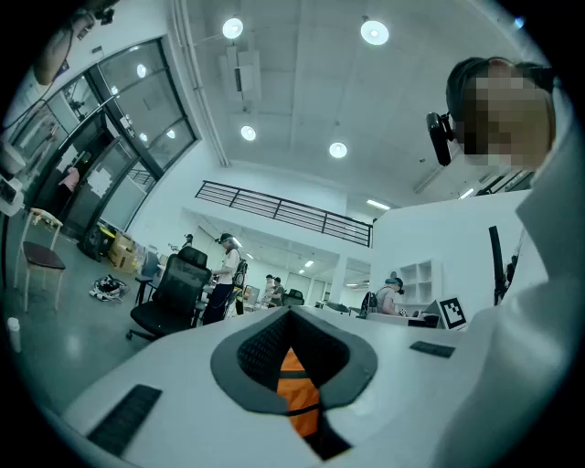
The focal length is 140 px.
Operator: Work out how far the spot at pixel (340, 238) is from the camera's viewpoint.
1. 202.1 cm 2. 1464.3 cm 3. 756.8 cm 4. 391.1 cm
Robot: 4.
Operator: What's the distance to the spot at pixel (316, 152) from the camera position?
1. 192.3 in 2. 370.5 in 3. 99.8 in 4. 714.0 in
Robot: 1.
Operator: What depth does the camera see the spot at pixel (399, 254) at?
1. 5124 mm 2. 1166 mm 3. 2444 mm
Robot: 3.
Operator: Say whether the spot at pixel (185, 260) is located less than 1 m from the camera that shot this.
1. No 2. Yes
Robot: 1.
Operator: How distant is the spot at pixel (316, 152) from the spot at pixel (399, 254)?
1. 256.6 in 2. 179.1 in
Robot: 2.
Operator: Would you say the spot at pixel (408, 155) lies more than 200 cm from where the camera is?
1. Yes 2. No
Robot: 1.
